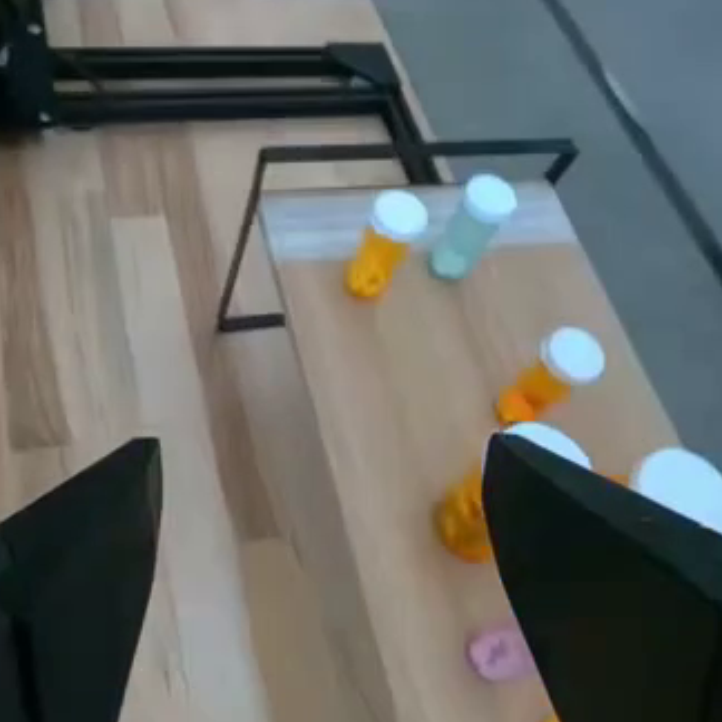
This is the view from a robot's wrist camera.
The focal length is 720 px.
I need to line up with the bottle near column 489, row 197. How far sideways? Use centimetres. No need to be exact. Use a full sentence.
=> Compared with the fingertips, the bottle near column 489, row 197 sits off to the side by 10 cm right.
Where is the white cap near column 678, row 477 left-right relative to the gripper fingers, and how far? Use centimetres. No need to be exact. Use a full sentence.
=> The lateral offset of the white cap near column 678, row 477 from the gripper fingertips is 16 cm right.
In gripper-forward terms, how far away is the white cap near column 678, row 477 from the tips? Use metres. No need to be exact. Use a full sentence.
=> The forward distance from the fingertips along the tool axis to the white cap near column 678, row 477 is 0.16 m.
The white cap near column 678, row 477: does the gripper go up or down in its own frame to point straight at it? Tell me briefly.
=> It's down.
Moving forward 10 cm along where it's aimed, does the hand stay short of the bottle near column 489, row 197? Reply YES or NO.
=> YES
